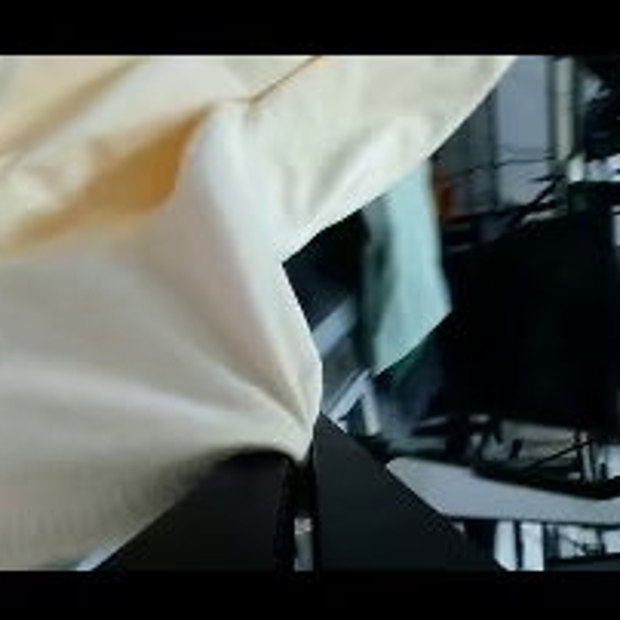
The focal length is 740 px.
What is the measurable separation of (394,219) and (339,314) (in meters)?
0.139

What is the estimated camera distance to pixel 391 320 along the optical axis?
3.309 ft

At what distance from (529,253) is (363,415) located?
929mm

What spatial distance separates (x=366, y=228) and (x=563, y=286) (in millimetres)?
898

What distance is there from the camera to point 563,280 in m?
1.678

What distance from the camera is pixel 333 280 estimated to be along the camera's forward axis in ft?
3.053

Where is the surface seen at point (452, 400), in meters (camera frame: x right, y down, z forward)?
(0.359, 0.228, 1.855)

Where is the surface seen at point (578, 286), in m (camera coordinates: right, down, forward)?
(0.599, -0.051, 1.654)

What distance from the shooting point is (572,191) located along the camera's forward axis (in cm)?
253.8

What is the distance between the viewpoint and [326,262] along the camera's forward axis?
0.914 metres

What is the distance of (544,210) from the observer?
8.513 feet

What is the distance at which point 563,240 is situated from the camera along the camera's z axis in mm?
1704

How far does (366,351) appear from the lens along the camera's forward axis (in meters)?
1.015

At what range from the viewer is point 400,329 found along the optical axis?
1030 mm

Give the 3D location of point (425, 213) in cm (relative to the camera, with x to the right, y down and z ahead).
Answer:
(16.1, -13.5, 103.5)

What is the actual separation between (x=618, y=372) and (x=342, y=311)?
0.936 m
